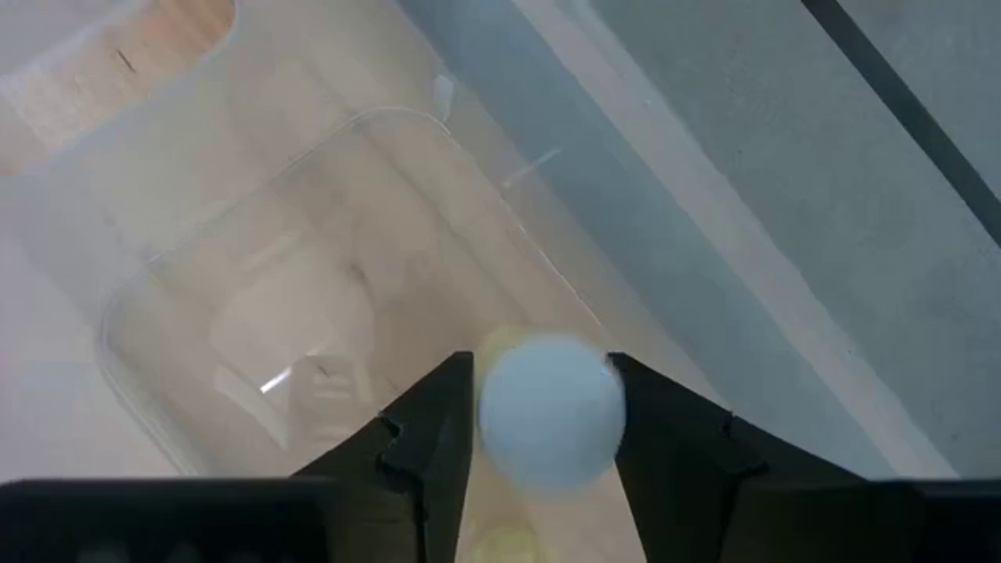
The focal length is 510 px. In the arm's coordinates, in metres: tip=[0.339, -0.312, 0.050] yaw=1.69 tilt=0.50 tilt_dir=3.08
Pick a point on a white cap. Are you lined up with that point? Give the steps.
White cap: pixel (546, 410)
Spot straight below the gripper: (546, 369)
Error right in the picture: about -0.004 m
Error up in the picture: about -0.007 m
Picture right, in the arm's axes = (cos(yaw), sin(yaw)) = (cos(1.69), sin(1.69)) = (-0.119, 0.993)
Picture up, in the arm's axes = (-sin(yaw), cos(yaw)) = (-0.993, -0.119)
Move = error right * picture right + error up * picture up = -0.004 * (-0.119, 0.993) + (-0.007) * (-0.993, -0.119) = (0.007, -0.003) m
New position = tip + move = (0.339, -0.312) + (0.007, -0.003) = (0.346, -0.315) m
Length of the move = sqrt(0.007^2 + (-0.003)^2) = 0.008 m
Lined up (within 0.02 m)? 0.008 < 0.02, so yes
